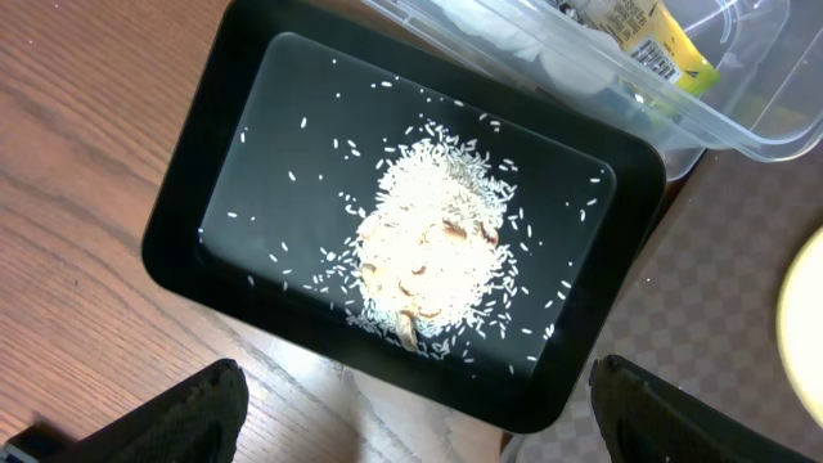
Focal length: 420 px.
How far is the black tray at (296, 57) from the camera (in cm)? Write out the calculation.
Real size ≈ 27.3 cm
Edges: (185, 127), (613, 300)
Size in the image = √((613 - 185)² + (300 - 127)²) = 462 px
Distance from the camera = focal length × real size / size in the image = 420 × 27.3 / 462 = 24.8 cm
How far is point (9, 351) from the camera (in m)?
0.297
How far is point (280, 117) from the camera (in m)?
0.278
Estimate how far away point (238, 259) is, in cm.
28.5
